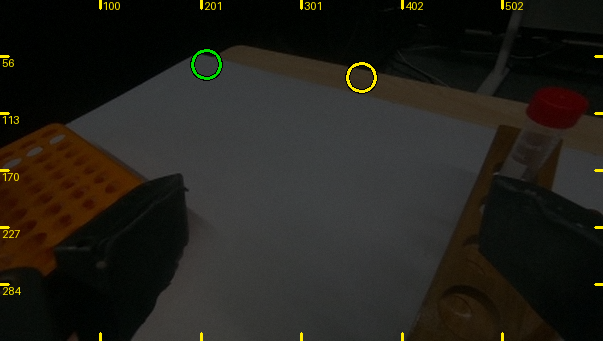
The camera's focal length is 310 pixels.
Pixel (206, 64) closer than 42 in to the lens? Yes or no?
yes
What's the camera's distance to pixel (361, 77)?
19.0 in
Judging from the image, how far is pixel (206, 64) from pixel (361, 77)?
10.8 in
